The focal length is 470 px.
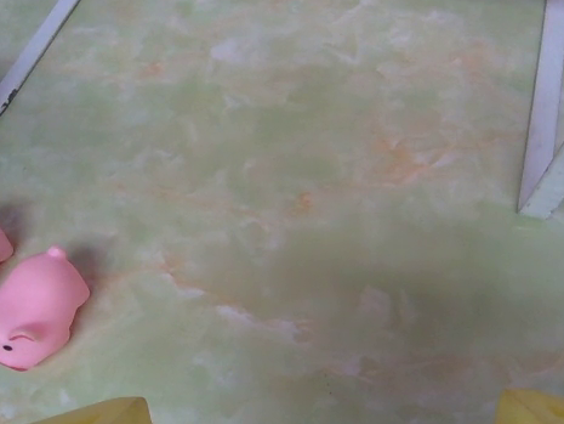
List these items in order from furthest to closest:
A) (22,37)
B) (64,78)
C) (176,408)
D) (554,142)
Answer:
(22,37) → (64,78) → (554,142) → (176,408)

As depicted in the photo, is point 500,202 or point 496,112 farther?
point 496,112

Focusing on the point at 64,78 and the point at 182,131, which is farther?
the point at 64,78

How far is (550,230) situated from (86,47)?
26.7 centimetres

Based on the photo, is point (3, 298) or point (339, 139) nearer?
point (3, 298)

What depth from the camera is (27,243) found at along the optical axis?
22.9 centimetres

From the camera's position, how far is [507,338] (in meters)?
0.177

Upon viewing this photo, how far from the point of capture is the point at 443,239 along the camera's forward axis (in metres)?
0.199

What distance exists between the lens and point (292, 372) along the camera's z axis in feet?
0.601

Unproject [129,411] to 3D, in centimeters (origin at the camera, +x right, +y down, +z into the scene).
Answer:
(-2.7, 3.5, 8.3)

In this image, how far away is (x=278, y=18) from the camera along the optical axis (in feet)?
0.903

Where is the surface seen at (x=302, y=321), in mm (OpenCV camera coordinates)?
(9, 45, 192)

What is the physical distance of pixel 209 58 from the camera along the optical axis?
0.878ft

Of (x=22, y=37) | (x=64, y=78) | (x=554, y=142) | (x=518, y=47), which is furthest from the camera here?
(x=22, y=37)

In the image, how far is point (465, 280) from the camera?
0.190 meters

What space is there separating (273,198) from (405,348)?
0.291ft

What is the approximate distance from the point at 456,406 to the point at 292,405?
0.061 meters

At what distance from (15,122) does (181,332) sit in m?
0.158

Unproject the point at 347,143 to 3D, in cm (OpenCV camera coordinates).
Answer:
(3.2, -3.3, 22.9)

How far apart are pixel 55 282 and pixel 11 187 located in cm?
8.1

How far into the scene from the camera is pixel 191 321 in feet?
0.653

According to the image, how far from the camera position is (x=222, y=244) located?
0.213m

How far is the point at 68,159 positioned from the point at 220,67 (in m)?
0.093
